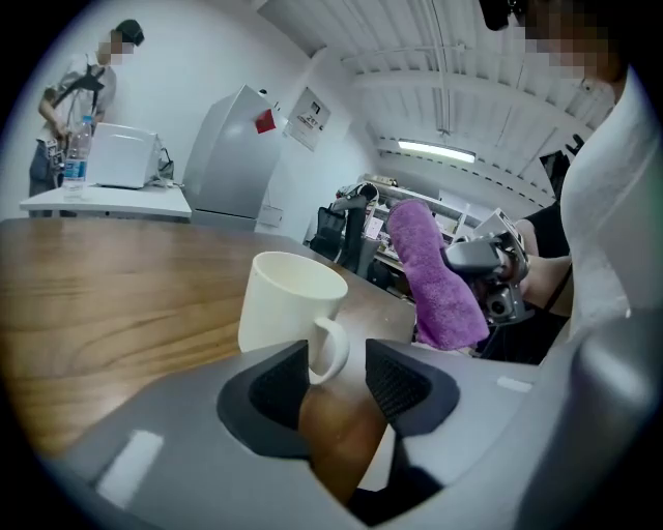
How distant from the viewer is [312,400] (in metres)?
0.12

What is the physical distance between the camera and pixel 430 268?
0.12 m

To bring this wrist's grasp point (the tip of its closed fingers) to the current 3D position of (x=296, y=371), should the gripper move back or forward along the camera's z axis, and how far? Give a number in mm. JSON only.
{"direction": "back", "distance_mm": 30}

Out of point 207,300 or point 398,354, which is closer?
point 398,354

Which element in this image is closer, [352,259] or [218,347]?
[218,347]

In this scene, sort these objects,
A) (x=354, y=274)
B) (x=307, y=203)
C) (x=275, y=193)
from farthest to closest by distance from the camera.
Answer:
(x=307, y=203)
(x=275, y=193)
(x=354, y=274)

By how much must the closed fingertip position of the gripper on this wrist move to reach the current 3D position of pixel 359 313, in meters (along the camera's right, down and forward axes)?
(0.043, 0.044, 0.191)

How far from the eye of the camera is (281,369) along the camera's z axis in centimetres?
6.7

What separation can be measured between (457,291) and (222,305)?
25.9 centimetres

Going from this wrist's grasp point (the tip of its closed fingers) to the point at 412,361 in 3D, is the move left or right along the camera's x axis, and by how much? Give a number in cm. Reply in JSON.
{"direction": "right", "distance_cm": 2.7}

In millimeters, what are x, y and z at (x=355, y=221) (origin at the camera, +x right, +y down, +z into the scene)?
(183, -368, 1293)

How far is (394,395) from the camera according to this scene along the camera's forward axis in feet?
0.20

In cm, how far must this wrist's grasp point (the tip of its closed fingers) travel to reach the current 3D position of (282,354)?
5.0

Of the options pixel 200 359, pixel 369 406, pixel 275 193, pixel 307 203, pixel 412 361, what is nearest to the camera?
pixel 412 361

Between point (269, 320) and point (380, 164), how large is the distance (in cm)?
425.0

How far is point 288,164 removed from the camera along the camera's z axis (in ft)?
5.11

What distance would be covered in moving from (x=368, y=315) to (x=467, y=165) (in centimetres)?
379.7

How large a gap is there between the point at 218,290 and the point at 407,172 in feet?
13.20

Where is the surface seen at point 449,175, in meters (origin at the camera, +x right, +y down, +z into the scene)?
(2.449, -1.901, 2.633)

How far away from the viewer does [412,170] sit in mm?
3001

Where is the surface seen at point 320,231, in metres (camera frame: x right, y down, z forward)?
(-0.205, -0.500, 2.329)

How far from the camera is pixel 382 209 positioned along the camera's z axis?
9.517 ft

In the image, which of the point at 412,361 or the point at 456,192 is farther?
the point at 456,192

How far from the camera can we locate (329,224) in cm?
244.3

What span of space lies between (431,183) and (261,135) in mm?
3409

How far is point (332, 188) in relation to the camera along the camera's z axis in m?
2.38

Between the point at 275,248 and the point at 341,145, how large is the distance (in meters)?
2.41
